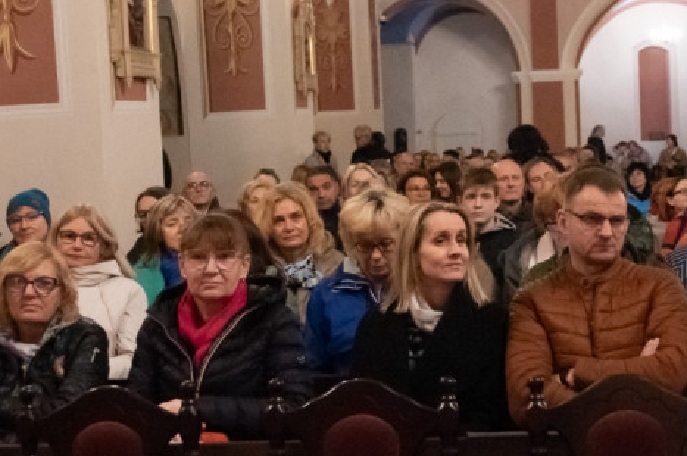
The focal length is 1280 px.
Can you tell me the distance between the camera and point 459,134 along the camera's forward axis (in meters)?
20.4

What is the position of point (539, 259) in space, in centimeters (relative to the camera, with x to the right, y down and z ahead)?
(73, 12, 473)

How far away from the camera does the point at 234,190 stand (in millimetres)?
10325

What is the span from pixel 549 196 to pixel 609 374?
1871 mm

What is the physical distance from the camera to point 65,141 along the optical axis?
6132mm

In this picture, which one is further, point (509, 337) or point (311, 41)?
point (311, 41)

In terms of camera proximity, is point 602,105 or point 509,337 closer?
point 509,337

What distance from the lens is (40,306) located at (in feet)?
11.3

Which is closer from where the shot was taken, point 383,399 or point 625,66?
point 383,399

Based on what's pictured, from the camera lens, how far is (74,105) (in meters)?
6.12

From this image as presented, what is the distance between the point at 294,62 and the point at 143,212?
506 centimetres

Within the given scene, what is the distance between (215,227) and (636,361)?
111 centimetres

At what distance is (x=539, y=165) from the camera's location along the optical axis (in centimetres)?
635

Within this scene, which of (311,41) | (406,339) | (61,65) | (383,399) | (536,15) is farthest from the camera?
(536,15)

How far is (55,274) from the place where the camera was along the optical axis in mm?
3459

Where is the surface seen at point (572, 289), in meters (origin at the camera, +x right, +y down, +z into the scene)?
(0.56, 0.15, 3.07)

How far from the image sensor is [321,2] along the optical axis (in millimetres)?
14465

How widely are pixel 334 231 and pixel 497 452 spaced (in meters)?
3.86

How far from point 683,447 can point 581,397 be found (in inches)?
9.3

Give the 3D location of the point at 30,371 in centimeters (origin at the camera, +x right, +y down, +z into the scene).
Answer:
(-81, 37, 338)

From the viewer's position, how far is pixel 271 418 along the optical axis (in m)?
2.70

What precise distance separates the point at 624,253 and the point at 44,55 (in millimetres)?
3038

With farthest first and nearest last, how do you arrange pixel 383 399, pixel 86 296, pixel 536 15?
pixel 536 15
pixel 86 296
pixel 383 399
